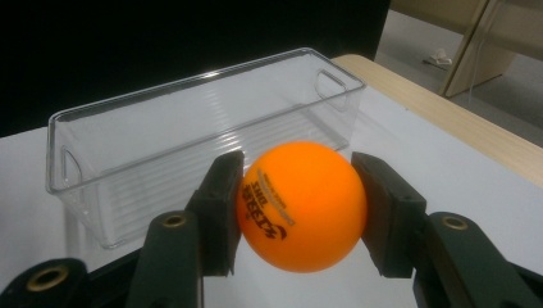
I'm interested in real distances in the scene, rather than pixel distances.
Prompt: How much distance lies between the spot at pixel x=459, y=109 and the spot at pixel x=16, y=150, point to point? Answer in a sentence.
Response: In the real scene, the spot at pixel x=459, y=109 and the spot at pixel x=16, y=150 are separated by 55.0 cm, point to point.

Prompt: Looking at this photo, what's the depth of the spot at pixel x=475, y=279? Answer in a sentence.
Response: From the look of it, the spot at pixel x=475, y=279 is 4.8 cm from the camera.

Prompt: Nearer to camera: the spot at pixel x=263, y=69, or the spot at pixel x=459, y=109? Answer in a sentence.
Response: In the depth comparison of the spot at pixel x=263, y=69 and the spot at pixel x=459, y=109, the closer one is the spot at pixel x=263, y=69.

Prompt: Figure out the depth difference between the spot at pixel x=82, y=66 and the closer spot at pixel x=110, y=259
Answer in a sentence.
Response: Along the optical axis, the spot at pixel x=82, y=66 is offset behind the spot at pixel x=110, y=259 by 69.7 cm.

